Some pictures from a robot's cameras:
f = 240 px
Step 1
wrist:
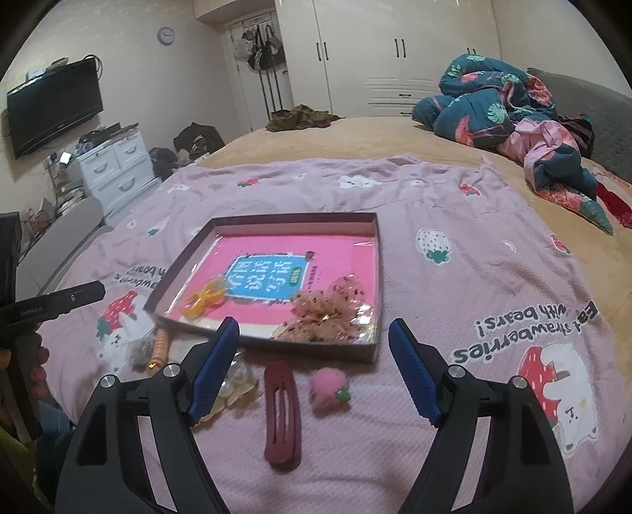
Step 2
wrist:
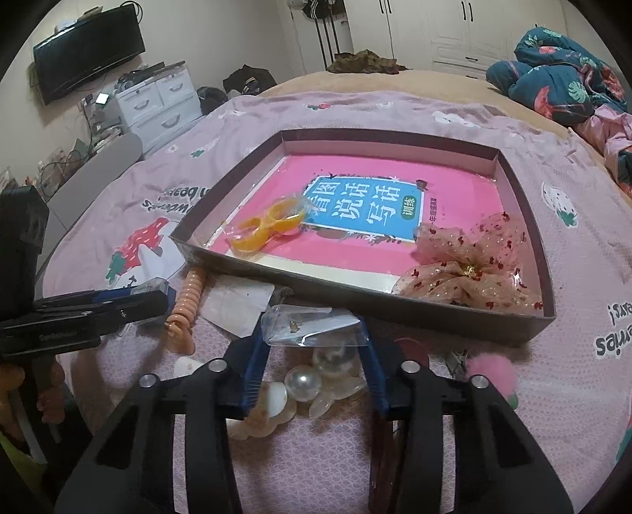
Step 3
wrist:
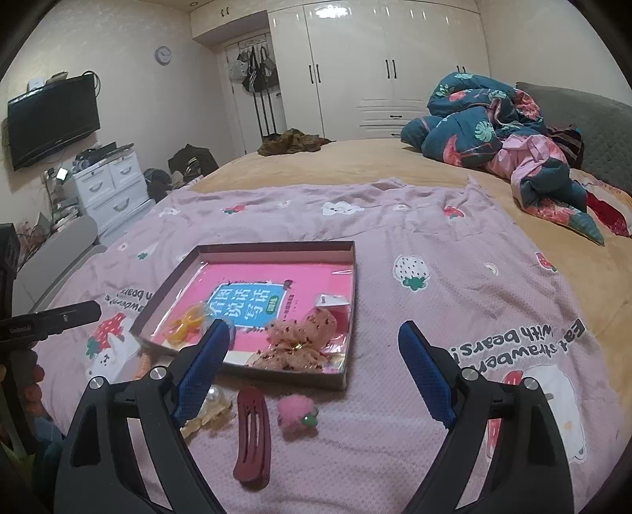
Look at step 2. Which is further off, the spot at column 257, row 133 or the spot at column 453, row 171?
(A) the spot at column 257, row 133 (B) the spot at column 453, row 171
(A)
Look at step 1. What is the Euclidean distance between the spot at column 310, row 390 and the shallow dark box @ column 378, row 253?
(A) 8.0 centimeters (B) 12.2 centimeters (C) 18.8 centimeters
(C)
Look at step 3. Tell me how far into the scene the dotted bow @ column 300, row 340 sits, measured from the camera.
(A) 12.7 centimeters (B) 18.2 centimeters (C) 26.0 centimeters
(C)
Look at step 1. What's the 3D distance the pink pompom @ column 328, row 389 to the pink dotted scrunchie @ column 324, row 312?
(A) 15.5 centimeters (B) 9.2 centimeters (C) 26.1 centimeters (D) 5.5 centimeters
(B)
